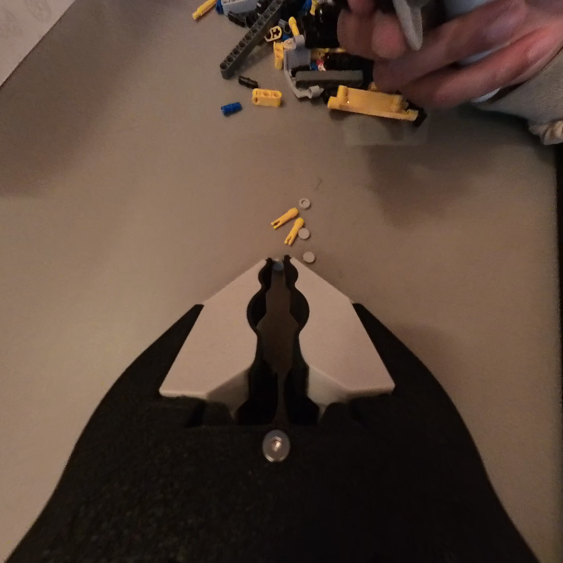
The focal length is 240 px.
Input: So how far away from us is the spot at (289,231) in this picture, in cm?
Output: Roughly 16.6 cm from the viewpoint.
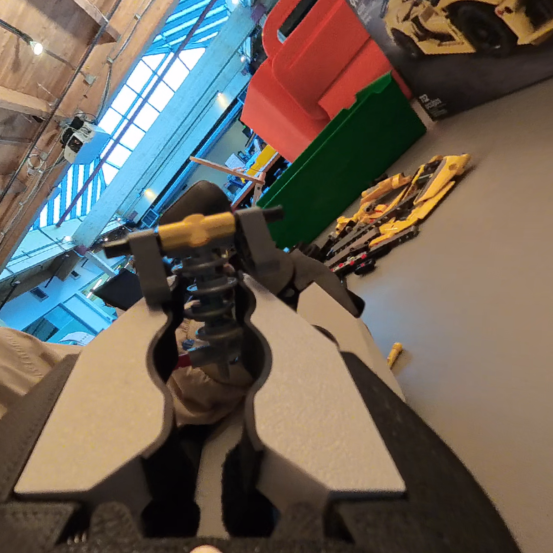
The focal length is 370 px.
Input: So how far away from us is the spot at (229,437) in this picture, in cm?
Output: Roughly 35.6 cm from the viewpoint.
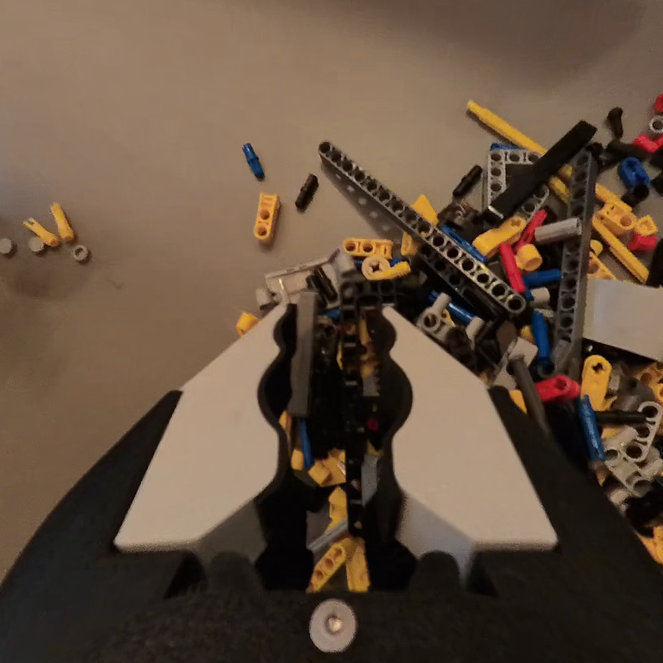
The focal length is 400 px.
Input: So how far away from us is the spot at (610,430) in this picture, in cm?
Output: Roughly 14.4 cm from the viewpoint.
